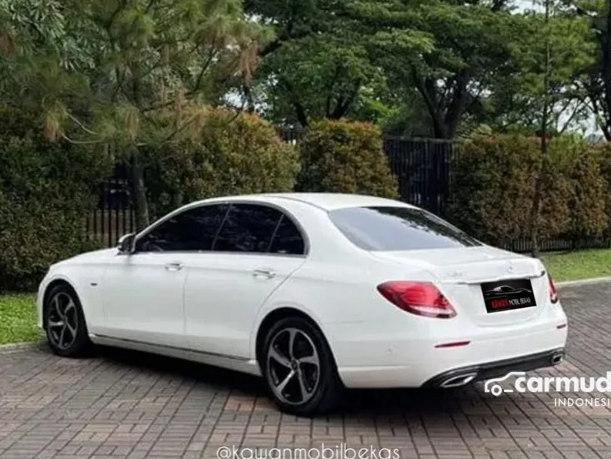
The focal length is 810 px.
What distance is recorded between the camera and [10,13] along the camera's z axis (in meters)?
8.92

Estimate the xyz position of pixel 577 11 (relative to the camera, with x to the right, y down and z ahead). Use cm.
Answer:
(595, -475, 1763)

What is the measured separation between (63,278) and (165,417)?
8.00 feet

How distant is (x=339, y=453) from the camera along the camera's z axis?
4.85 meters

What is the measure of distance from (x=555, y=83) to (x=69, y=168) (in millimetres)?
9037

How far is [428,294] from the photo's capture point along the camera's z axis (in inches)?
200

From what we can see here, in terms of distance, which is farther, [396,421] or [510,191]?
[510,191]

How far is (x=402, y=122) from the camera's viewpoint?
34.5 metres

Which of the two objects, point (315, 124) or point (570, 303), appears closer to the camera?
point (570, 303)

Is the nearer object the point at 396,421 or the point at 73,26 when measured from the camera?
the point at 396,421

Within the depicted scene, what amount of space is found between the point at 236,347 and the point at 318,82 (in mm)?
15233

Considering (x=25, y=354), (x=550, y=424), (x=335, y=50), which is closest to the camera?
(x=550, y=424)

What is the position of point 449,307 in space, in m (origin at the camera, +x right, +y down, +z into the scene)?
(0.90, 0.49, 5.10)

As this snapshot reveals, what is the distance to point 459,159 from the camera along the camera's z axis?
16.4m

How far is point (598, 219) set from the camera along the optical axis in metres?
18.0

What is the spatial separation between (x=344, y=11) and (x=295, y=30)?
133 centimetres

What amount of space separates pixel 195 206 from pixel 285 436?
236 centimetres

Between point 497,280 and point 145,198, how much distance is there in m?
7.42

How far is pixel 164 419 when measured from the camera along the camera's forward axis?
5.58 meters

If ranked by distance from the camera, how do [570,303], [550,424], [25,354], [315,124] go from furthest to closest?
[315,124], [570,303], [25,354], [550,424]

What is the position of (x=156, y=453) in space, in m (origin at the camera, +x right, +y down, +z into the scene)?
(-0.90, 1.35, 4.87)

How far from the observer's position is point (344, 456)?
4.81 meters

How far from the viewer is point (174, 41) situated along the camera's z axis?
10.3 m
